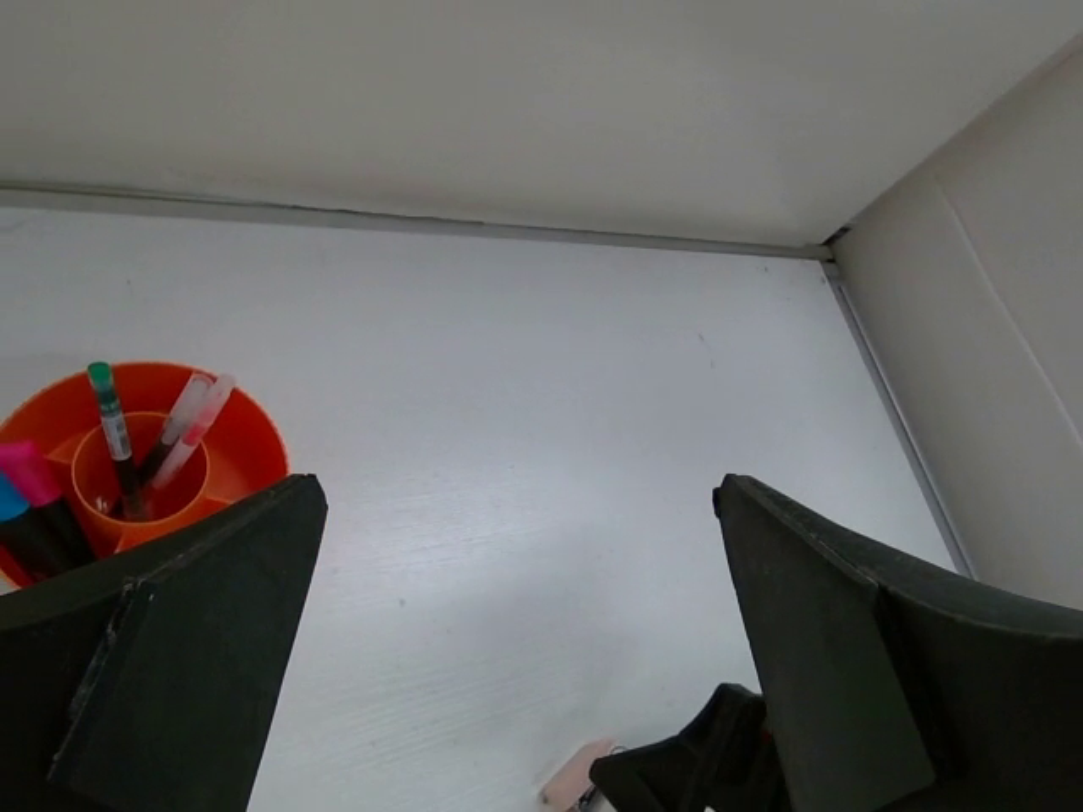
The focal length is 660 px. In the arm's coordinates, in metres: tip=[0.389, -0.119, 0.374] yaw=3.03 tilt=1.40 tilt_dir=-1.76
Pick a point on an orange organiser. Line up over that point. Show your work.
Orange organiser: at (239, 457)
Spot straight below the gripper: (312, 676)
Offset right in the picture ≈ -0.072 m
Offset up in the picture ≈ 0.121 m
Picture right, in the arm's axes = (cos(yaw), sin(yaw)) = (cos(3.03), sin(3.03)) = (-0.994, 0.111)
Picture up, in the arm's axes = (-sin(yaw), cos(yaw)) = (-0.111, -0.994)
Move = offset right × picture right + offset up × picture up = -0.072 × (-0.994, 0.111) + 0.121 × (-0.111, -0.994) = (0.058, -0.128) m
New position = tip + move = (0.389, -0.119) + (0.058, -0.128) = (0.447, -0.247) m
Length of the move = √(0.058² + (-0.128)²) = 0.141 m
Lined up before moving (within 0.02 m)? 0.141 ≥ 0.02, so no
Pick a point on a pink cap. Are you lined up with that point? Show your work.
Pink cap: at (24, 464)
Spot straight below the gripper: (312, 676)
Offset right in the picture ≈ -0.165 m
Offset up in the picture ≈ 0.076 m
Picture right, in the arm's axes = (cos(yaw), sin(yaw)) = (cos(3.03), sin(3.03)) = (-0.994, 0.111)
Picture up, in the arm's axes = (-sin(yaw), cos(yaw)) = (-0.111, -0.994)
Move = offset right × picture right + offset up × picture up = -0.165 × (-0.994, 0.111) + 0.076 × (-0.111, -0.994) = (0.156, -0.094) m
New position = tip + move = (0.389, -0.119) + (0.156, -0.094) = (0.545, -0.213) m
Length of the move = √(0.156² + (-0.094)²) = 0.182 m
Lined up (within 0.02 m)? 0.182 ≥ 0.02, so no
